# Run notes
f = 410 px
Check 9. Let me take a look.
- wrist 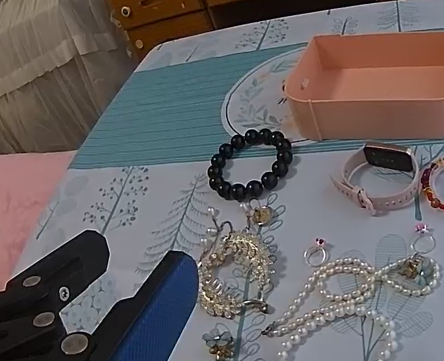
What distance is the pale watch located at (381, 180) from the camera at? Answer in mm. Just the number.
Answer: 322
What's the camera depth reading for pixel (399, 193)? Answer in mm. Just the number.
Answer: 286
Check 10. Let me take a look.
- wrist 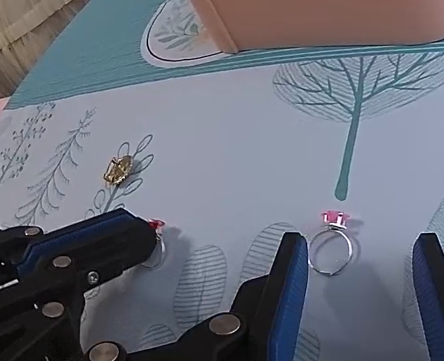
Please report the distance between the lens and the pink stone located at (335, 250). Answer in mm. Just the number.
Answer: 137
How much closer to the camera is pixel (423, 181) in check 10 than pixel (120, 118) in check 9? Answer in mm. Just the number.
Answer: 457
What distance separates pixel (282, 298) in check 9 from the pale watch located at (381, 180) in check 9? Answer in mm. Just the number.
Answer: 130
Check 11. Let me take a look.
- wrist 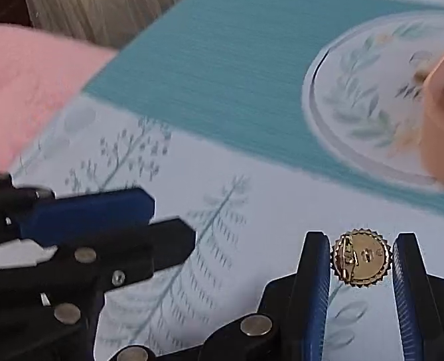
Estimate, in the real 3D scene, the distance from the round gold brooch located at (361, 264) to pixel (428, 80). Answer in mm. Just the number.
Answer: 128
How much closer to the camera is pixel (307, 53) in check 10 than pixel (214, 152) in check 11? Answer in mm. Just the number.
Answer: 63
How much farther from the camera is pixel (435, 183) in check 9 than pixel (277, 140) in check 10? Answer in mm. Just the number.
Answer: 112
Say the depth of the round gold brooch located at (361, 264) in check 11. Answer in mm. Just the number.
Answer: 108
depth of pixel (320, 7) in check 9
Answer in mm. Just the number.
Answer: 1020
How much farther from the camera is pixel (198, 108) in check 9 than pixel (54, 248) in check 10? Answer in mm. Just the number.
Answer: 384
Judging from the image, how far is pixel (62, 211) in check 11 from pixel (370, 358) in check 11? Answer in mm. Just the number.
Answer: 137
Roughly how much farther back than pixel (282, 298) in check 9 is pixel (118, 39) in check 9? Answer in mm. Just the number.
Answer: 1090
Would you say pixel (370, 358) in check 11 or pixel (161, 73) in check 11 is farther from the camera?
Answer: pixel (161, 73) in check 11
